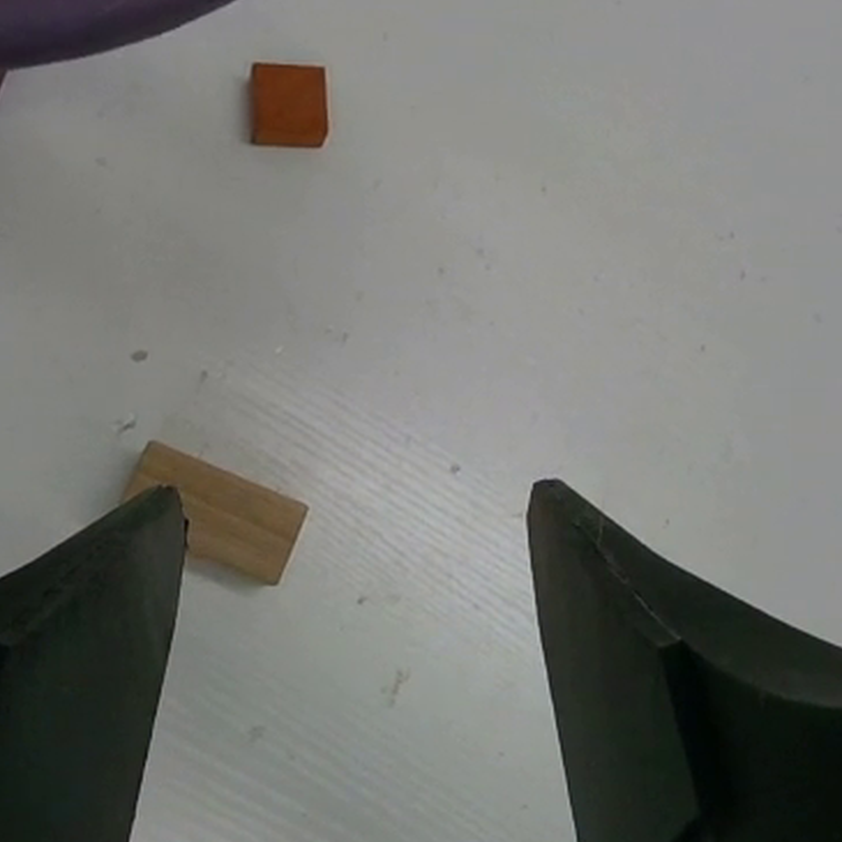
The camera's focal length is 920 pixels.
### How wide do my fingers need to spread to hold the reddish-orange block at <287, 95>?
A. 3.0 cm
B. 6.3 cm
A

### What's the range from the camera to the reddish-orange block at <287, 95>?
A. 182.9 cm
B. 36.4 cm
C. 62.3 cm
D. 106.7 cm
B

